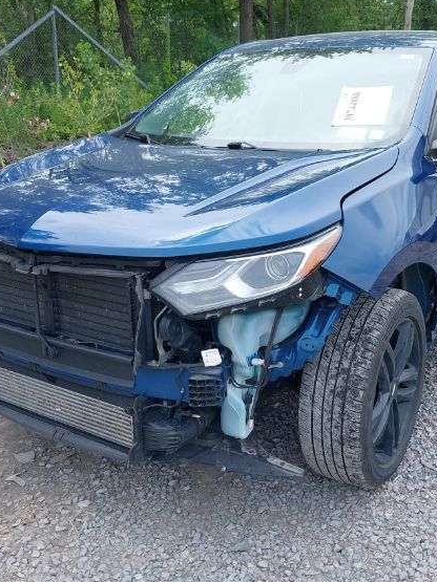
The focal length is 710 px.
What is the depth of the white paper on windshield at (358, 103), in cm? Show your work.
Opposite edges: (336, 106), (389, 106)
True span ≈ 24.5 cm
Span in the image = 389 - 336 = 53 px
Distance = focal length × true span / span in the image = 710 × 24.5 / 53 = 328.2 cm
